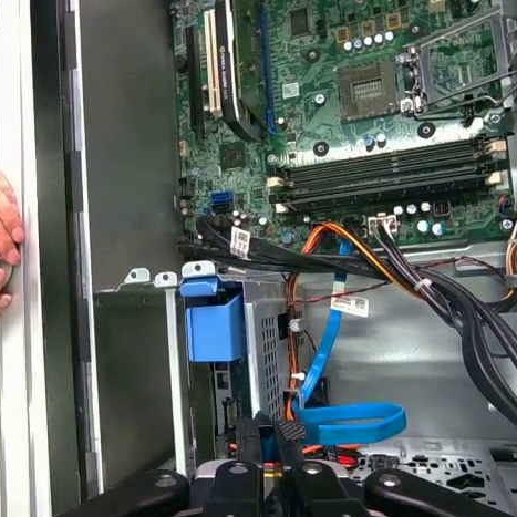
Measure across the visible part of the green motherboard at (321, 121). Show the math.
Real size ≈ 24.9 cm
Endpoints: (180, 126), (506, 116)
Size in pixels = √((506 − 180)² + (126 − 116)²) = 326 px
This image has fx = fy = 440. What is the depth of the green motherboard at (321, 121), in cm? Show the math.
Distance = focal length × real size / size in pixels = 440 × 24.9 / 326 = 33.6 cm
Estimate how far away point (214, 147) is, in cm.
37.0
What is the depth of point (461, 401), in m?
0.314
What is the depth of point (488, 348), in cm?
23.0
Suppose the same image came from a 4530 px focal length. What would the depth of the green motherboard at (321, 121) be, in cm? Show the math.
Distance = focal length × real size / size in pixels = 4530 × 24.9 / 326 = 346.0 cm
